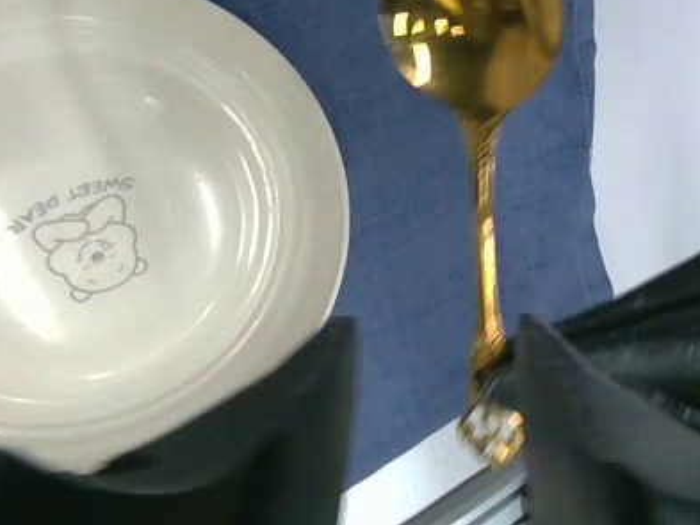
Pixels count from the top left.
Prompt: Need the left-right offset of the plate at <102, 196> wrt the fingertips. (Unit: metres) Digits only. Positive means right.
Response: -0.124

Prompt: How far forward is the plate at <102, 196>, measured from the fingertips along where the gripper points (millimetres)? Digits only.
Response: 97

